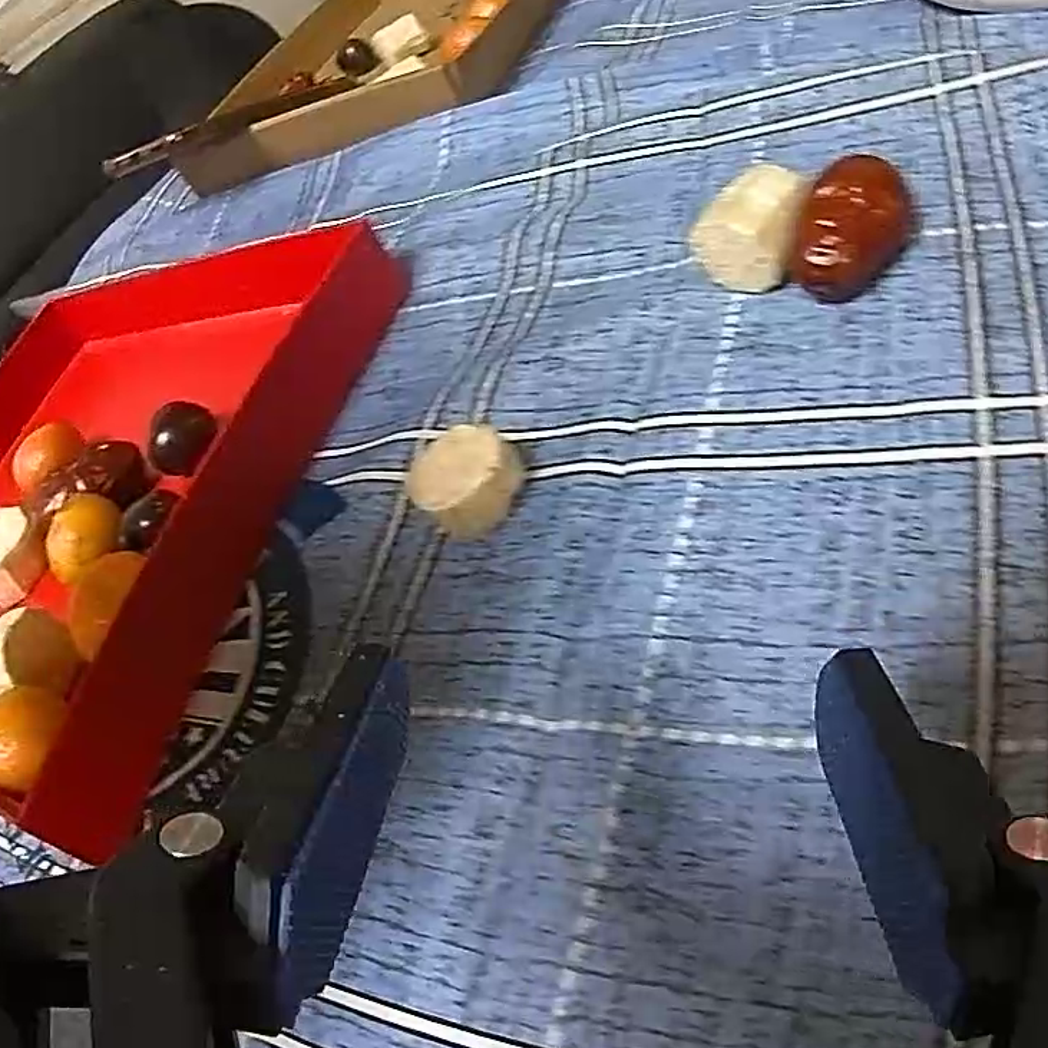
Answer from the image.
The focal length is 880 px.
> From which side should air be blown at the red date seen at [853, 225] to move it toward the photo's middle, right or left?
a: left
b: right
b
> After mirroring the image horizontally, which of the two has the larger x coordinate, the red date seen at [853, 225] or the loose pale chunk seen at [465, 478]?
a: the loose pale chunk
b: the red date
a
